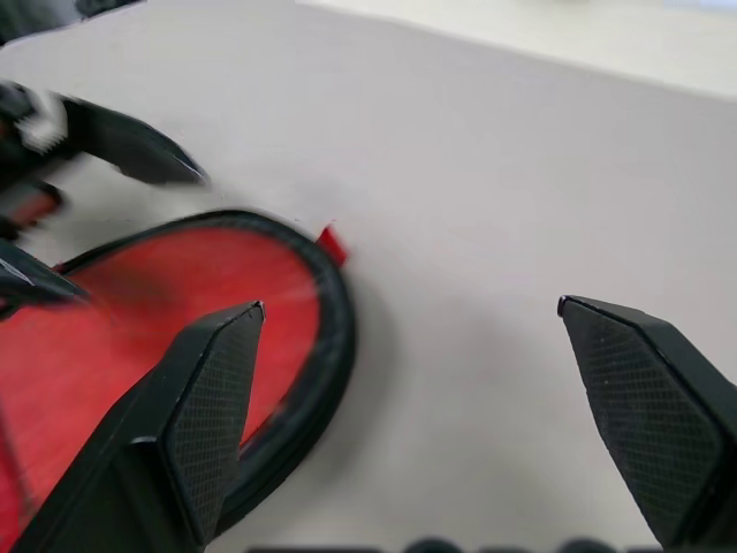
Which one is more distant from the lens: point (320, 388) or point (316, 301)?
point (316, 301)
Would you say point (279, 451) or point (203, 336) is farther from the camera?
point (279, 451)
Camera-to-point (344, 470) range? Give it in millimetres. A rough figure will do.
183
